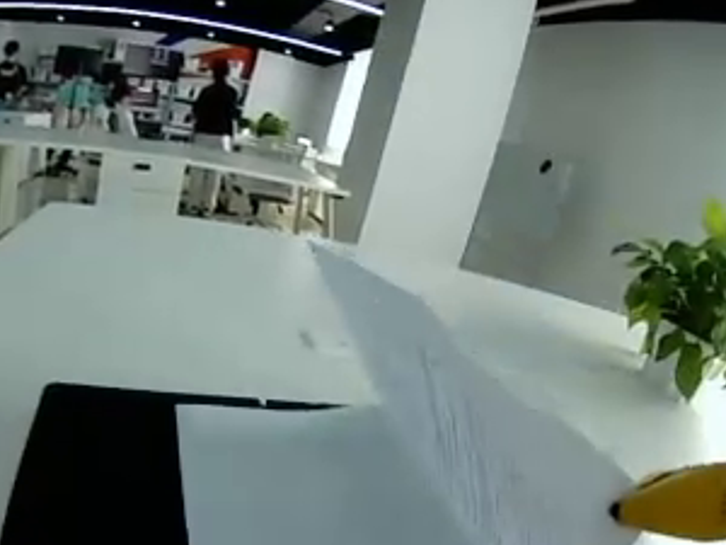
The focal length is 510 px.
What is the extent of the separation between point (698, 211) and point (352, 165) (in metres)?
2.121

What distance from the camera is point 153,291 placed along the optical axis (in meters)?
0.593

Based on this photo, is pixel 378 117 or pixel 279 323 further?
pixel 378 117

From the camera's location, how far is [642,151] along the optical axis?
279.8 centimetres

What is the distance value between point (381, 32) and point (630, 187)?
6.080ft

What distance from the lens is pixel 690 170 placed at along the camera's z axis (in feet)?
8.115

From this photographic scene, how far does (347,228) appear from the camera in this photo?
3.169 metres

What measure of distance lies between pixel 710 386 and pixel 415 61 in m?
2.331

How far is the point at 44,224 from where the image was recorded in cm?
76.8

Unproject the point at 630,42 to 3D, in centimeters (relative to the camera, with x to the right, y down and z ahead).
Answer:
(188.5, -170.5, 299.0)

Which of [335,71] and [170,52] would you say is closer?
[170,52]

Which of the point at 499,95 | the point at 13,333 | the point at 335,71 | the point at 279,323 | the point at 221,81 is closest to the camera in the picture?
the point at 13,333

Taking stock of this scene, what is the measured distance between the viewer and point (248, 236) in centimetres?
100.3

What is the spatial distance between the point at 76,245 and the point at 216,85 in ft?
13.509

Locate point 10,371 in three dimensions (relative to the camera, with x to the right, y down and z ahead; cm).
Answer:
(-29.2, 7.0, 34.5)

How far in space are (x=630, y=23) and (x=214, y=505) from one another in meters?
3.943

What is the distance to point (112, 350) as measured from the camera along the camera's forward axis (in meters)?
0.432

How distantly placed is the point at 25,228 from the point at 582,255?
10.103ft

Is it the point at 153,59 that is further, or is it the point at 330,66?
the point at 330,66

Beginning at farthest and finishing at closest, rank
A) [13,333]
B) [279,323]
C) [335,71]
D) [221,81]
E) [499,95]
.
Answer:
1. [335,71]
2. [221,81]
3. [499,95]
4. [279,323]
5. [13,333]

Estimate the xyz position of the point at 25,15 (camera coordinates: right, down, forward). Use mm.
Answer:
(-3992, -3497, 4780)

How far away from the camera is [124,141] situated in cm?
258.0

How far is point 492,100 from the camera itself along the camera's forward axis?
3008 millimetres
